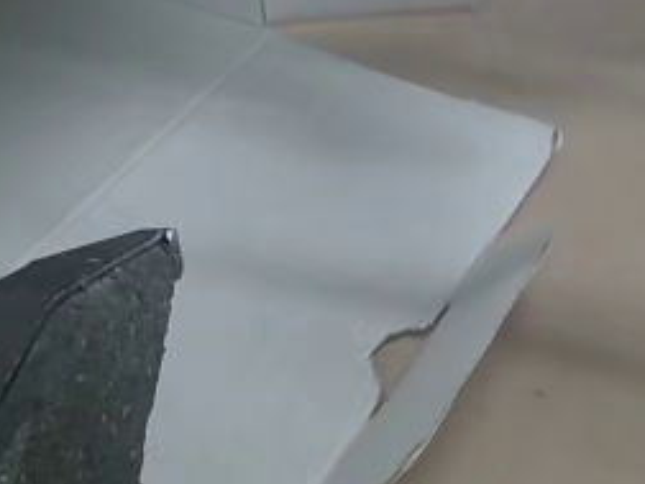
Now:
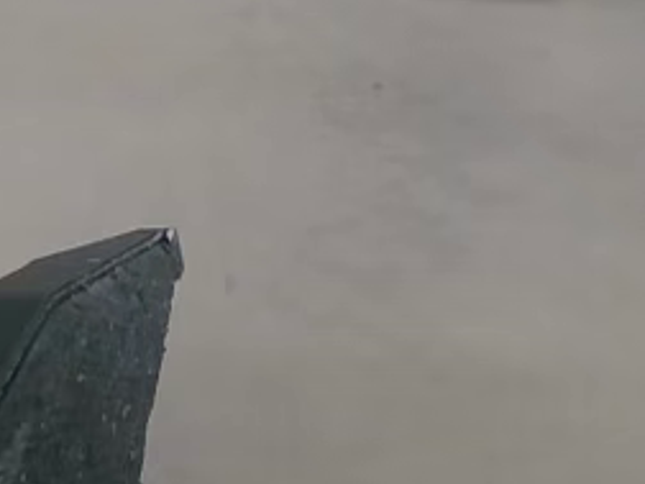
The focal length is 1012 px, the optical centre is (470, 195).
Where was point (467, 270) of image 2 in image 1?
out of view
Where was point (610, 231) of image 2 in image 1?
out of view
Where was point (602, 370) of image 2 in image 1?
out of view
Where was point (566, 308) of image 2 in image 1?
out of view
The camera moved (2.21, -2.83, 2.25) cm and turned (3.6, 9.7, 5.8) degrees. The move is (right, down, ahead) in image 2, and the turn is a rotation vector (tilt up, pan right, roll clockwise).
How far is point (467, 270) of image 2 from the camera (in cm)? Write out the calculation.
Match in image 1: out of view, so can't triangulate
Depth by eye ~ 23.7 cm
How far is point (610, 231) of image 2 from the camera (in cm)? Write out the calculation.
Match in image 1: out of view, so can't triangulate
Depth by eye ~ 24.9 cm
